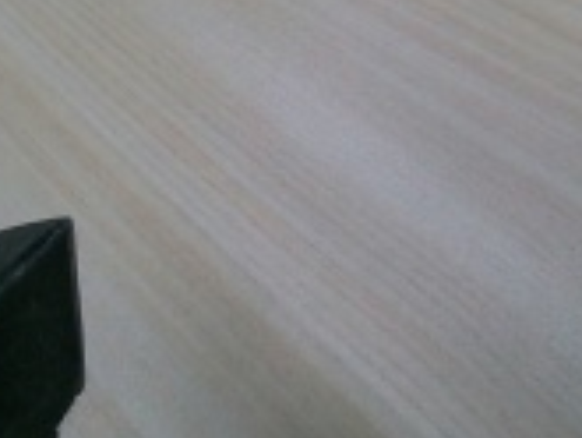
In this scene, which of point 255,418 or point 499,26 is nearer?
point 255,418

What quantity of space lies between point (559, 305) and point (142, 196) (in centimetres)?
8.0

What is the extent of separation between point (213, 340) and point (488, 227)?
53 millimetres

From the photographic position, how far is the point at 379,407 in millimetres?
124

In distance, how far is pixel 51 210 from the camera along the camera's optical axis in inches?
6.09

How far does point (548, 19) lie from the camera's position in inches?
6.16

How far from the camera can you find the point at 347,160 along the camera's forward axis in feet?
0.49

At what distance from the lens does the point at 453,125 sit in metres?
0.15

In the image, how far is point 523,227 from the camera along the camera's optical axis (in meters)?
0.14

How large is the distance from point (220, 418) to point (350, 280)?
0.03 metres

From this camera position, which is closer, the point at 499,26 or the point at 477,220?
the point at 477,220

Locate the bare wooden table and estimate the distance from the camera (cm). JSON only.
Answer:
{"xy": [400, 33], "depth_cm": 16.1}

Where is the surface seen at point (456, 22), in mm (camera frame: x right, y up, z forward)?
(36, 42, 160)

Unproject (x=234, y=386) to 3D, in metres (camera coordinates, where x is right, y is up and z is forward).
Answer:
(-0.009, -0.028, 0.131)

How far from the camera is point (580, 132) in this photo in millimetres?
142

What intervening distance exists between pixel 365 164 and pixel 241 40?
1.69 inches

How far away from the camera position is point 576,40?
15.3cm
